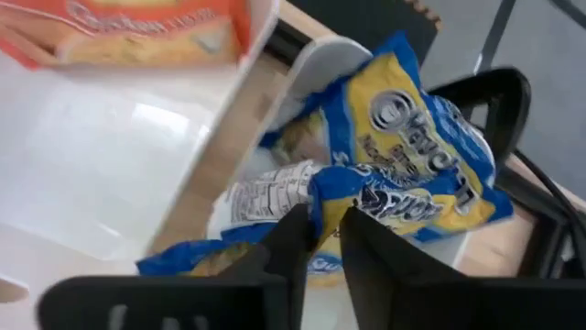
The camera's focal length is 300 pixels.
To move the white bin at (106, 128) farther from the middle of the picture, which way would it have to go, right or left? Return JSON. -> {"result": "left"}
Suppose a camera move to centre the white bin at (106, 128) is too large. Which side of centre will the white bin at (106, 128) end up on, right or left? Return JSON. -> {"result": "right"}
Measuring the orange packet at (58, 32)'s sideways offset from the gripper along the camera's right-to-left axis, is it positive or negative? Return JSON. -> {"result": "positive"}
